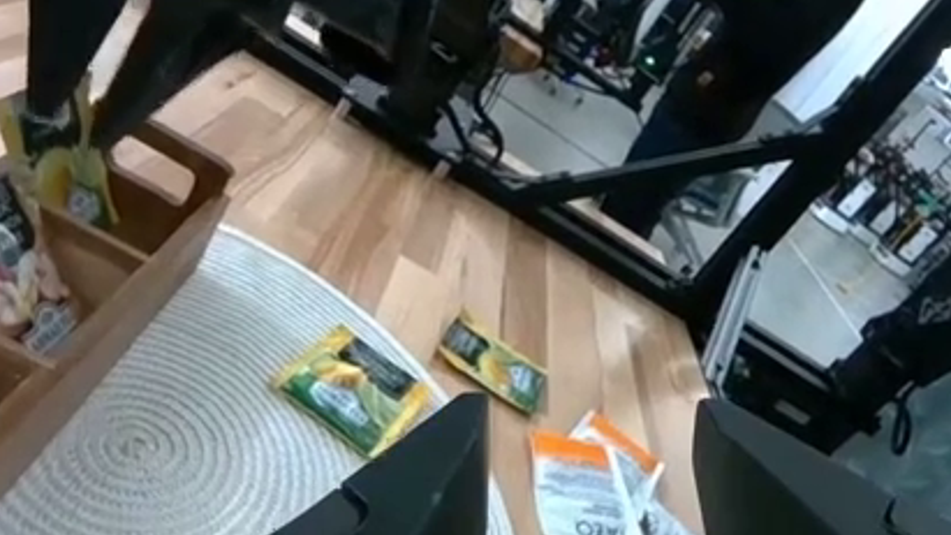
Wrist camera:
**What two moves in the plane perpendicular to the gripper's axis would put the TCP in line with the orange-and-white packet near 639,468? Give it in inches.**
The gripper should go 2.2 inches right and 8.7 inches down.

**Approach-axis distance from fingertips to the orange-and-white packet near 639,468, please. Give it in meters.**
0.343 meters from the fingertips.

